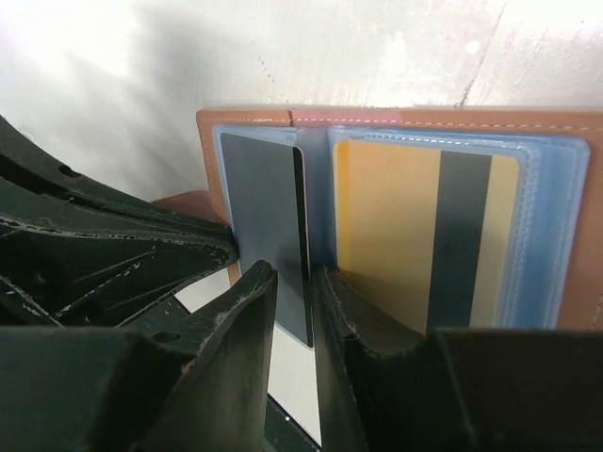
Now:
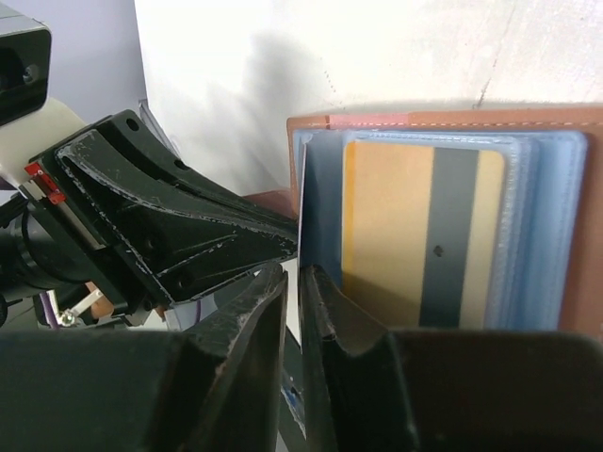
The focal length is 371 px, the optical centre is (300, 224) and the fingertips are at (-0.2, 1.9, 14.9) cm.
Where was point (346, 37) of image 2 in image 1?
[287, 19]
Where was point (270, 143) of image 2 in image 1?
[176, 138]
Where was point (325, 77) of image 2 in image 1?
[259, 65]
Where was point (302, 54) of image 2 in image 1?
[223, 35]
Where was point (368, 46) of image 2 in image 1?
[319, 32]
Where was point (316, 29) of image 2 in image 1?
[240, 7]
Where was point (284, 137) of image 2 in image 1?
[194, 131]
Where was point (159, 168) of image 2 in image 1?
[40, 178]
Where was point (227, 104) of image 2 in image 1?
[108, 91]
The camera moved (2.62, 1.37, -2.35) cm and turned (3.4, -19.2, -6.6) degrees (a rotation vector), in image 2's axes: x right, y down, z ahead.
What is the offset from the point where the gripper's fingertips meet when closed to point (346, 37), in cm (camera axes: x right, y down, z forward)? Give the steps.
In image 1: (287, 19)
Lens distortion: small
Without the rotation = (287, 19) rotated by (-3.4, 19.2, 6.6) degrees = (437, 44)
Disparity in x = 437 - 346 = 91 px
Pixels from centre = 437 - 300 = 137 px
Depth = (focal length · move right - pixels from centre · move ahead) / disparity = (371 · 2.62 - 137 · (-2.35)) / 91 = (972.02 - (-321.95)) / 91 = 1293.97 / 91 = 14.2 cm
Right of the camera = (x - centre x) · depth / focal length = (346 - 300) · 14.2 / 371 = 1.8 cm
Down from the camera = (y - centre y) · depth / focal length = (37 - 224) · 14.2 / 371 = -7.2 cm
From the fingertips = (right, down, depth) - fingertips = (1.8, -7.2, 14.2) - (-0.2, 1.9, 14.9) = (2.0, -9.1, -0.7) cm
Would closing now pinch that exact spot? no
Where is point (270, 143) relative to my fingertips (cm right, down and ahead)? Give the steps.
In image 1: (176, 138)
Lens distortion: small
Without the rotation = (176, 138) rotated by (-3.4, 19.2, 6.6) degrees = (314, 159)
Disparity in x = 314 - 270 = 44 px
Pixels from centre = 314 - 300 = 14 px
Depth = (focal length · move right - pixels from centre · move ahead) / disparity = (371 · 2.62 - 14 · (-2.35)) / 44 = (972.02 - (-32.9)) / 44 = 1004.92 / 44 = 22.8 cm
Right of the camera = (x - centre x) · depth / focal length = (270 - 300) · 22.8 / 371 = -1.8 cm
Down from the camera = (y - centre y) · depth / focal length = (143 - 224) · 22.8 / 371 = -5.0 cm
From the fingertips = (right, down, depth) - fingertips = (-1.8, -5.0, 22.8) - (-0.2, 1.9, 14.9) = (-1.6, -6.9, 7.9) cm
Would closing now pinch that exact spot? no
